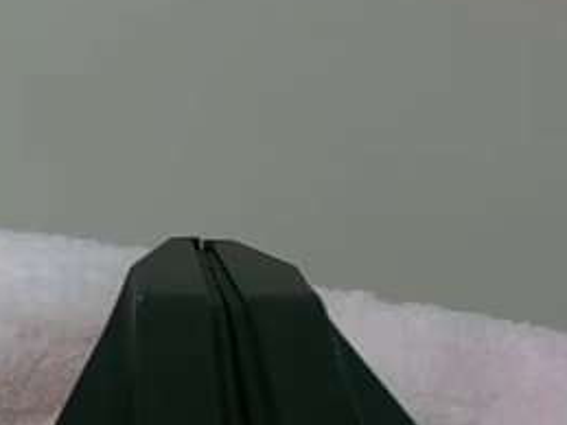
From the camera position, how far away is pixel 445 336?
0.463 ft

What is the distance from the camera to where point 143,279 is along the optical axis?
7.9cm

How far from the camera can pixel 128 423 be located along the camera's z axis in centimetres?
6.4

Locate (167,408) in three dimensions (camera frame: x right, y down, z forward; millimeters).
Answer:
(-9, 15, 65)

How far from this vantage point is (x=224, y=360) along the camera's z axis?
7.2 centimetres

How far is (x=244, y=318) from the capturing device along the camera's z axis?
7.6 centimetres

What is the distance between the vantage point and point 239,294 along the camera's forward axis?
0.08m

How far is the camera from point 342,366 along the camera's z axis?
0.237 feet

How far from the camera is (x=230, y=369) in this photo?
7.2cm

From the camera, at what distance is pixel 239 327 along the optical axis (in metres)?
0.07
